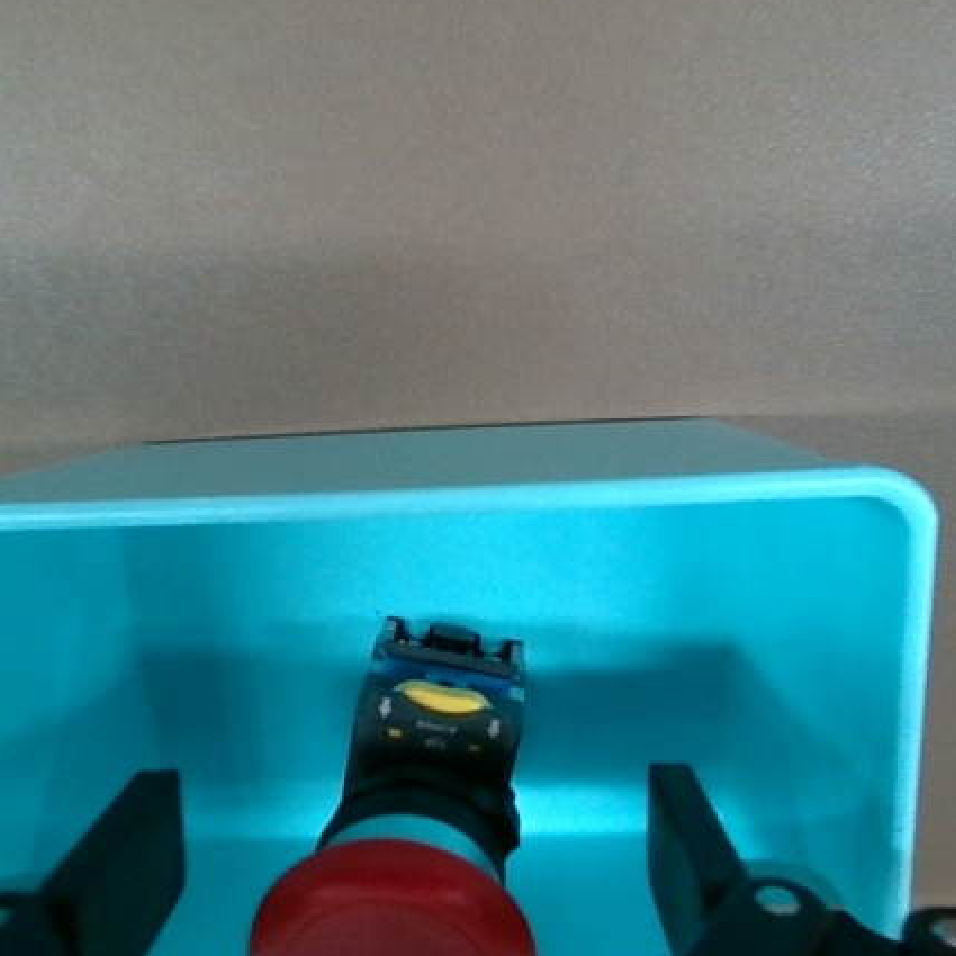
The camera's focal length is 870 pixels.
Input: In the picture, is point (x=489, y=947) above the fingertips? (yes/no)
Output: No.
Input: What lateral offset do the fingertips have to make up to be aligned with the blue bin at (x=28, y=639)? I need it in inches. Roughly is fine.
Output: Best guess: 3 in left.
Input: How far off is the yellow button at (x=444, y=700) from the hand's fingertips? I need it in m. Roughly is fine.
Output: Around 0.03 m to the yellow button at (x=444, y=700).
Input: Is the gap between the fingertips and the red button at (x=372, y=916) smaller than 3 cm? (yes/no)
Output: No.
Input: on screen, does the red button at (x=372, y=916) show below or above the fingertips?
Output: In the photo, the red button at (x=372, y=916) is below the fingertips.
